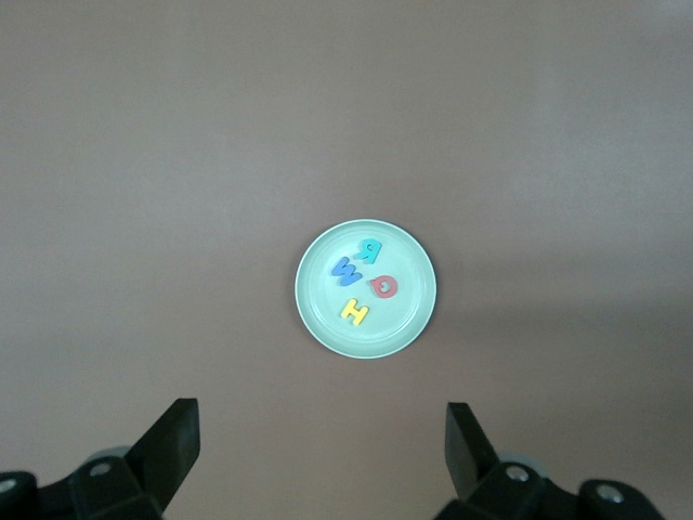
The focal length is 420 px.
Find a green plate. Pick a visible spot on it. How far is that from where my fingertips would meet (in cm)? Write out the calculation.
Where the fingertips would meet: at (323, 423), depth ≈ 16.4 cm
Green plate: at (369, 262), depth ≈ 61.2 cm
Forward = object depth − fingertip depth = 61.2 − 16.4 = 44.8 cm
Right of the fingertips ≈ 3.9 cm
Down from the fingertips ≈ -6.5 cm
Total distance = √(forward² + right² + down²) = √(44.8² + 3.9² + (-6.5)²) = 45.4 cm
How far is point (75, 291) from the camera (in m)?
0.64
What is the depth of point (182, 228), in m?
0.63
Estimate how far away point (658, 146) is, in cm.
58.8
